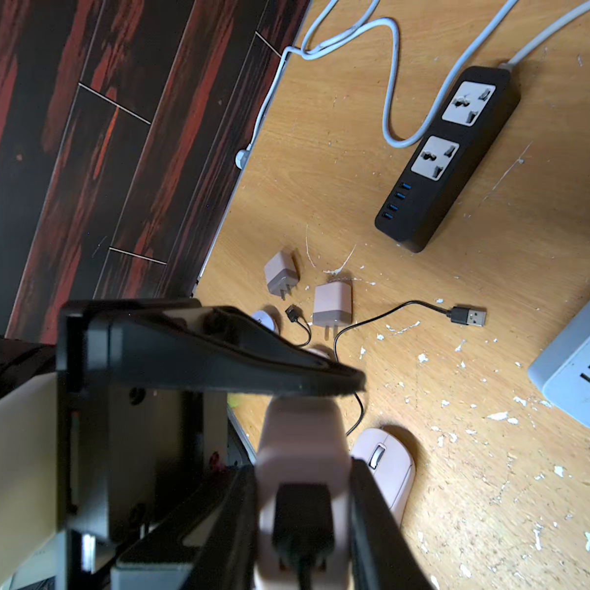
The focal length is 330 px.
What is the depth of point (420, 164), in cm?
31.7
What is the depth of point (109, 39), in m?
0.500
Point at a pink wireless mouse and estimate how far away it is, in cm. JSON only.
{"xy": [379, 449], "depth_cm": 29.9}
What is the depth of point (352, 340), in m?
0.372
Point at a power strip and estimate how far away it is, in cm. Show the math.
Location: (471, 117)
Endpoints: (424, 137), (475, 169)
Apparent size = √((475 − 424)² + (169 − 137)²) = 60 px
Physical size ≈ 5.4 cm
Depth = focal length × physical size ÷ apparent size = 330 × 5.4 ÷ 60 = 29.7 cm
